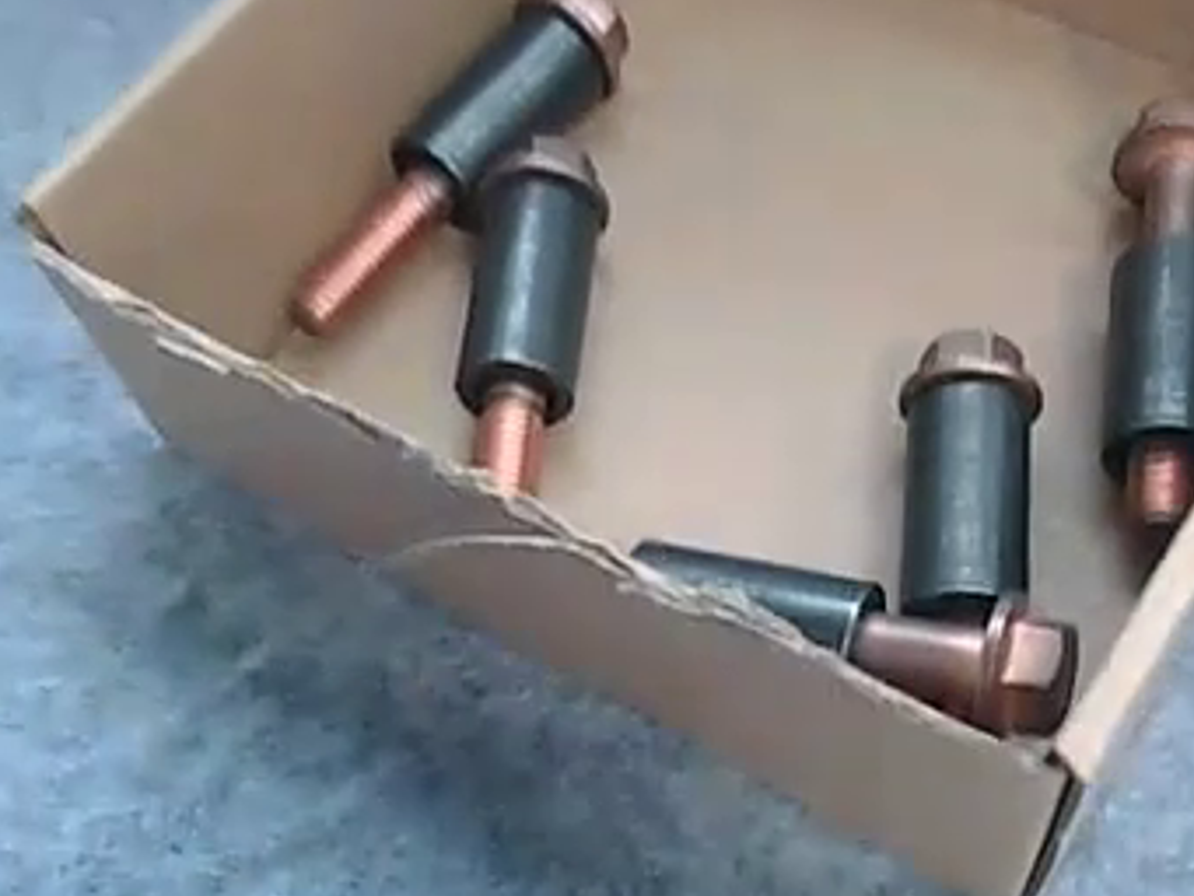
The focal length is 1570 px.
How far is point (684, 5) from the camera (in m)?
0.283
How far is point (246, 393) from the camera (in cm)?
20.1
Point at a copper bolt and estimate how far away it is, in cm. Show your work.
Pixel: (418, 201)
Edge pixels: (297, 321), (443, 175)
Size in pixels = √((443 − 297)² + (321 − 175)²) = 206 px
Actual size ≈ 3.3 cm
Depth = focal length × actual size / size in pixels = 1570 × 3.3 / 206 = 25.2 cm
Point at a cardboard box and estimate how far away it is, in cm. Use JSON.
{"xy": [901, 33], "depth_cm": 27.8}
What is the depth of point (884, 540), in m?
0.233
